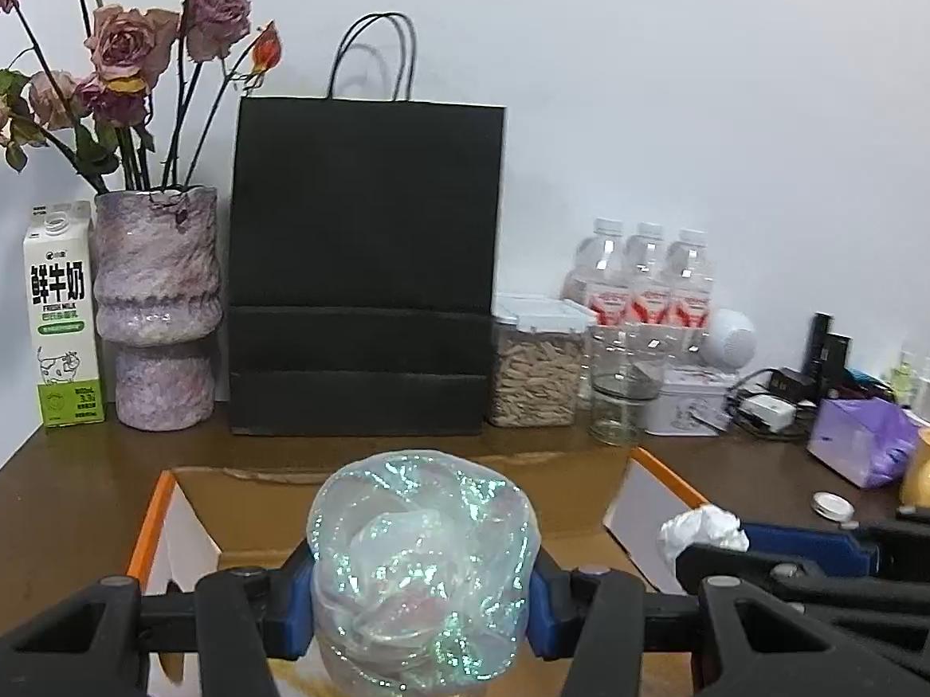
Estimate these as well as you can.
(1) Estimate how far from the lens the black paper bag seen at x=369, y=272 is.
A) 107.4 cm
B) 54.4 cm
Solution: B) 54.4 cm
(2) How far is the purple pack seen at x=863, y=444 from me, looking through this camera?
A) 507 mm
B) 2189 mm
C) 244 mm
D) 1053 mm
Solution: A) 507 mm
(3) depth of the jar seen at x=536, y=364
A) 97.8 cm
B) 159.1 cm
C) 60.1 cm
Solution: C) 60.1 cm
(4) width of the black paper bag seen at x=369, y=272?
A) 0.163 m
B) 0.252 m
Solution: B) 0.252 m
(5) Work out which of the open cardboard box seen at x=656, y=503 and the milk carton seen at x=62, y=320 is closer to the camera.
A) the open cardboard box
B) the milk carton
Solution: A) the open cardboard box
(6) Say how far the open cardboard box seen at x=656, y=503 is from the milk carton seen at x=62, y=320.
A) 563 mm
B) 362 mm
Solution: A) 563 mm
